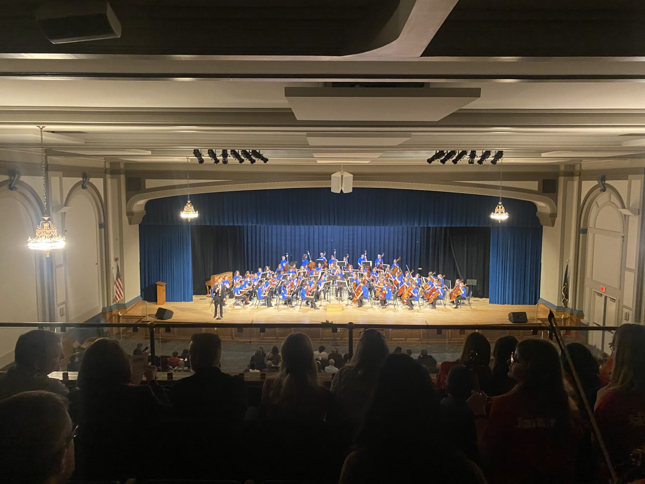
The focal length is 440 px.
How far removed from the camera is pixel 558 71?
2.07 metres

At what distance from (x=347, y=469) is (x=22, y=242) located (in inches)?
266

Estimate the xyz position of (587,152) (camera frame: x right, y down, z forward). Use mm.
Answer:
(3724, -1256, 6246)

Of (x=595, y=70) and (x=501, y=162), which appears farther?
(x=501, y=162)

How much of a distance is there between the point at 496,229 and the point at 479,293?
211 centimetres

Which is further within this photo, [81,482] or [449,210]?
[449,210]

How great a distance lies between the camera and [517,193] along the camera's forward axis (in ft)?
32.1

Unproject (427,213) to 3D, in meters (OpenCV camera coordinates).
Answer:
(2.64, -0.71, 11.14)

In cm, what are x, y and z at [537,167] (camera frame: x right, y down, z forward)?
(461, -160, 952)

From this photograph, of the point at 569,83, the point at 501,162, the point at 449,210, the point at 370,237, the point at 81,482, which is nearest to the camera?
the point at 81,482

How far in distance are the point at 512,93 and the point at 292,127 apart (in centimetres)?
165

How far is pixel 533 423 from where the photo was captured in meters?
2.01

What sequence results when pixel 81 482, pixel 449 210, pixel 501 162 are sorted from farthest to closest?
pixel 449 210, pixel 501 162, pixel 81 482

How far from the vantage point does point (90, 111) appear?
3510 mm

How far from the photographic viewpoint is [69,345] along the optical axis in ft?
13.6

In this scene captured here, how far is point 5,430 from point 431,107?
7.57 ft

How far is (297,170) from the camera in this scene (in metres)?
9.80

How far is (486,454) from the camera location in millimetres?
2066

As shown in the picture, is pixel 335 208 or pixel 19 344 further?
pixel 335 208

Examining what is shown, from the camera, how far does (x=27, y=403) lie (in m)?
1.48

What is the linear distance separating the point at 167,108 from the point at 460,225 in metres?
8.92

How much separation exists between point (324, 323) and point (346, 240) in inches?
448

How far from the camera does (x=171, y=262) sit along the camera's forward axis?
11.7 meters
